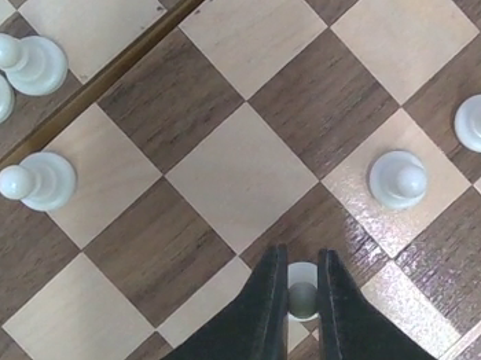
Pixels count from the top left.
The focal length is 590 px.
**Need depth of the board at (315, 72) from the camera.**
164 mm.

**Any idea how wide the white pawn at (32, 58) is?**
I'd say 15 mm.

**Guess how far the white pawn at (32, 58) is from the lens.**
It's 153 mm away.

